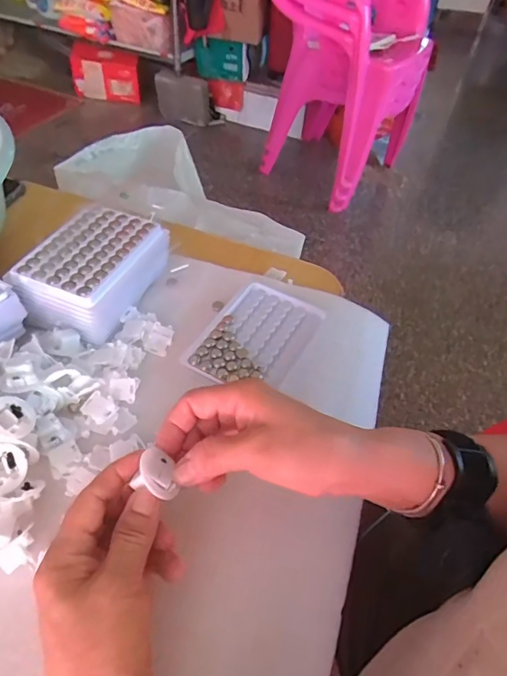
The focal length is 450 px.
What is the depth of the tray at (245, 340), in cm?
42.6
